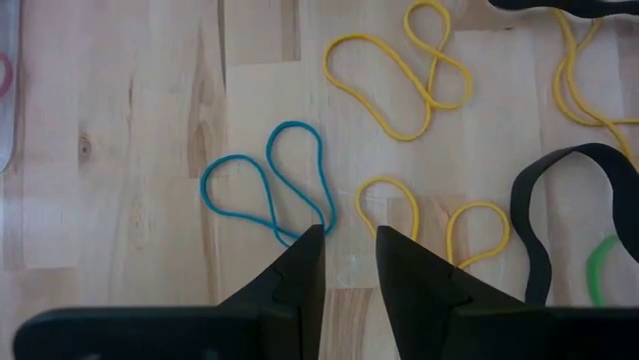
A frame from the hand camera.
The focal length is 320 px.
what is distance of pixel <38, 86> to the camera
18.7 centimetres
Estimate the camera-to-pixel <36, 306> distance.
18.0 centimetres
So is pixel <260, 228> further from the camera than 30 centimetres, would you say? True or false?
False
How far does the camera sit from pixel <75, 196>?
18.3 centimetres
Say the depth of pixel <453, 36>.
18.1 centimetres
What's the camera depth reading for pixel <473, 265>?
17.4 centimetres
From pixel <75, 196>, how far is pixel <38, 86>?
6.9 centimetres
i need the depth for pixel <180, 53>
18.5 centimetres
